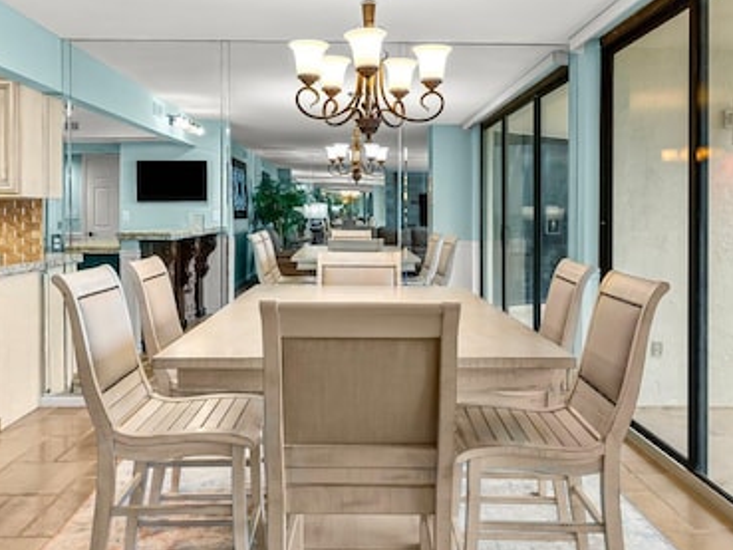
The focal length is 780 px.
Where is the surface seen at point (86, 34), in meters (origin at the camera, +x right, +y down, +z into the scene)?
(-1.68, -1.44, 4.62)

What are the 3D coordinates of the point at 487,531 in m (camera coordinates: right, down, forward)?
(0.32, 0.67, 2.10)

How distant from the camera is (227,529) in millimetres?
2860

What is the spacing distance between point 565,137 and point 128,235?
10.1ft

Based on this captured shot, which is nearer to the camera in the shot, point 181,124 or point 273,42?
point 273,42

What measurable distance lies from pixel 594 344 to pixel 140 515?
1368 millimetres

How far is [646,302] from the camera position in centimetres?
199

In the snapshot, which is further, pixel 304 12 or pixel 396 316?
pixel 304 12

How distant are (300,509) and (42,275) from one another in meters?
3.41

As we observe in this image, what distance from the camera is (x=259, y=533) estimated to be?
267cm

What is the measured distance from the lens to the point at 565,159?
5262 mm

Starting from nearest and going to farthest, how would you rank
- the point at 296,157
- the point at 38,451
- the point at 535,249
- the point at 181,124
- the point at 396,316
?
the point at 396,316 < the point at 38,451 < the point at 181,124 < the point at 535,249 < the point at 296,157

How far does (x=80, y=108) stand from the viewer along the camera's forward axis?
16.8 feet

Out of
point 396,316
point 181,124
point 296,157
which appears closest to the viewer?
point 396,316

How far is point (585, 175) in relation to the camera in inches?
184

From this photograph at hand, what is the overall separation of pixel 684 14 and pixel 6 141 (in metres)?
3.58

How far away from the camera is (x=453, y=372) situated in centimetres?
177

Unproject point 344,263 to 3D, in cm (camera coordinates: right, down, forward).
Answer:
(-11, -7, 412)

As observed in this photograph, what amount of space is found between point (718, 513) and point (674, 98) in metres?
1.89

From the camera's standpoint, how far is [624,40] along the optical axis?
13.8 ft

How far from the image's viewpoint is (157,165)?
6359 millimetres

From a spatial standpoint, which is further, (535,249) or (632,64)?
(535,249)

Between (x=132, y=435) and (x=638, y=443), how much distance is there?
2.80 m
